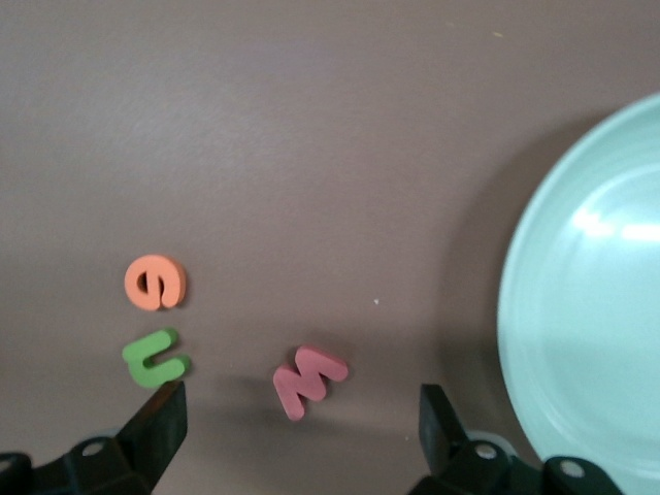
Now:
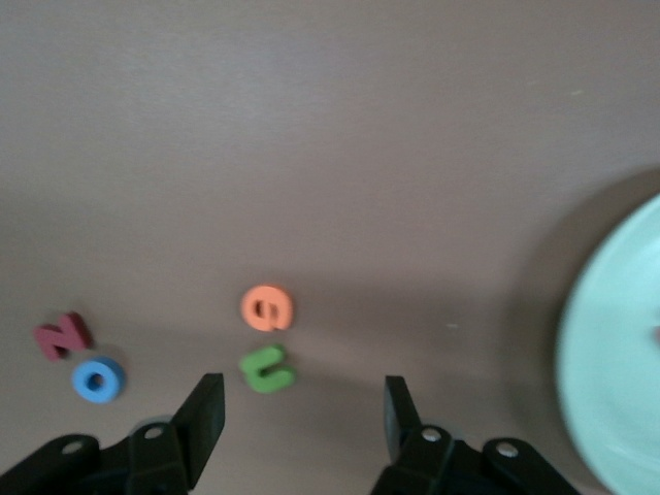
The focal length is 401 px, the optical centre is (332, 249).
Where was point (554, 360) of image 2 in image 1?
[493, 341]
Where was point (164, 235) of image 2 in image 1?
[33, 197]
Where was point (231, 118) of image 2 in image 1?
[114, 63]
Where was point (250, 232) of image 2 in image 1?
[134, 193]
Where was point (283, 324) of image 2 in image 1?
[172, 301]
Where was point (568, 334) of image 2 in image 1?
[500, 299]
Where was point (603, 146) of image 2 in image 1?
[530, 94]
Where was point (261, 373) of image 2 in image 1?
[147, 364]
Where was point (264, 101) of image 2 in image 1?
[151, 45]
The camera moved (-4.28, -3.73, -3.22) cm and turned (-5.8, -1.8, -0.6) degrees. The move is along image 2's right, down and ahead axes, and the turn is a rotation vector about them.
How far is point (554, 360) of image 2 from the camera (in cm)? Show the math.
In image 1: (493, 341)
Lens distortion: small
Without the rotation = (493, 341) rotated by (5.8, 1.8, 0.6) degrees = (504, 302)
Disparity in y = 302 - 360 = -58 px
Pixels from centre = 302 - 249 = 53 px
Depth = (focal length · move down - pixels from centre · move ahead) / disparity = (401 · (-3.73) - 53 · (-3.22)) / (-58) = (-1495.73 - (-170.66)) / (-58) = -1325.07 / (-58) = 22.8 cm
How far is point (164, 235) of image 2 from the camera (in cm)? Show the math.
In image 1: (33, 197)
Lens distortion: small
Without the rotation = (33, 197) rotated by (5.8, 1.8, 0.6) degrees = (48, 154)
Disparity in x = 48 - 164 = -116 px
Pixels from centre = 48 - 332 = -284 px
Depth = (focal length · move right - pixels from centre · move ahead) / disparity = (401 · (-4.28) - (-284) · (-3.22)) / (-116) = (-1716.28 - 914.48) / (-116) = -2630.76 / (-116) = 22.7 cm
